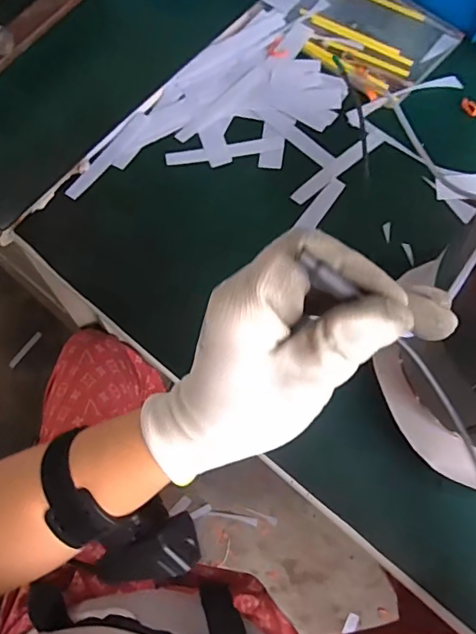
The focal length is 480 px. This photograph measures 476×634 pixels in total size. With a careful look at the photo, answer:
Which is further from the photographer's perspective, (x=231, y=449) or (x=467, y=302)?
(x=467, y=302)

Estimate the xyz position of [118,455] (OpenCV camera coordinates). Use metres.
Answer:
(-0.066, 0.076, 0.255)

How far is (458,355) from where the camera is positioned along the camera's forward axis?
0.28 m

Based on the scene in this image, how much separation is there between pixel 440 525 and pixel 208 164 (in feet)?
1.17

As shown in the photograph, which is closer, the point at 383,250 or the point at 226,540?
the point at 383,250

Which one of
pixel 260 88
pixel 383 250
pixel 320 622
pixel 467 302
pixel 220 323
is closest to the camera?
pixel 220 323

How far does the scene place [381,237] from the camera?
1.447 ft

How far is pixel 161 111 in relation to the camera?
47.9 cm

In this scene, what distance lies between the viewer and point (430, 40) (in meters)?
0.53

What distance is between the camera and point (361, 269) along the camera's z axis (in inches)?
7.66

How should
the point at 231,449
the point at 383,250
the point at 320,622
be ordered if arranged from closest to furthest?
the point at 231,449 → the point at 383,250 → the point at 320,622

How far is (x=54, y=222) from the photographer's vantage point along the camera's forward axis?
428 millimetres

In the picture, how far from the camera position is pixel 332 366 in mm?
199

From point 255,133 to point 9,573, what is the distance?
41.7 centimetres

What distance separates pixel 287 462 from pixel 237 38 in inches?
16.43

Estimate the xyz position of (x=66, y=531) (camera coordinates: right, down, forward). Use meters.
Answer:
(-0.098, 0.122, 0.258)

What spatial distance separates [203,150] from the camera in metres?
0.47

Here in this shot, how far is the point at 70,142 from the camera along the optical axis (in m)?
0.47

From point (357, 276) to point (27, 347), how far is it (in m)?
1.16

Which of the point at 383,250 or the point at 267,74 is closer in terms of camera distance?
the point at 383,250

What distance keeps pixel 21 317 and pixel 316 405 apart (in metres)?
1.21

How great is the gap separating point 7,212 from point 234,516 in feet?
2.78

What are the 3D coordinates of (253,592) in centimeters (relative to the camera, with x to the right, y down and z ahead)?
(1.6, 28.7, 48.5)
